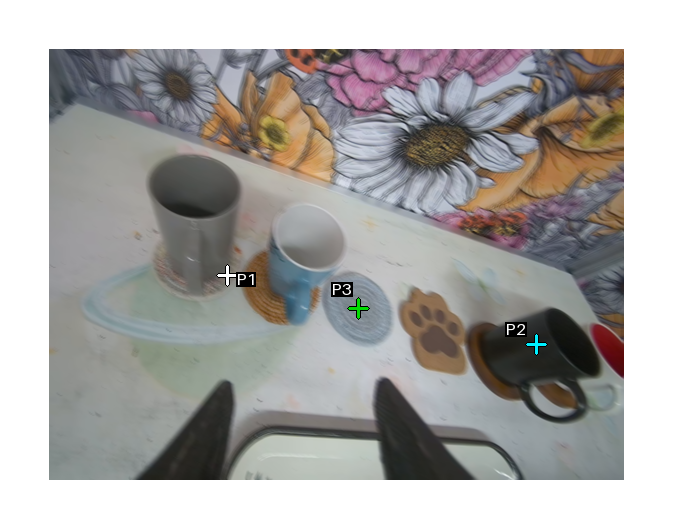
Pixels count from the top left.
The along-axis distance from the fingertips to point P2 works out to 16.7 centimetres.
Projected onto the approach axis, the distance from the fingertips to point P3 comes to 22.3 centimetres.
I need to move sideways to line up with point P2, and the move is 30.1 centimetres to the right.
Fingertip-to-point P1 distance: 24.3 centimetres.
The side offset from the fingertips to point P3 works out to 8.0 centimetres to the right.
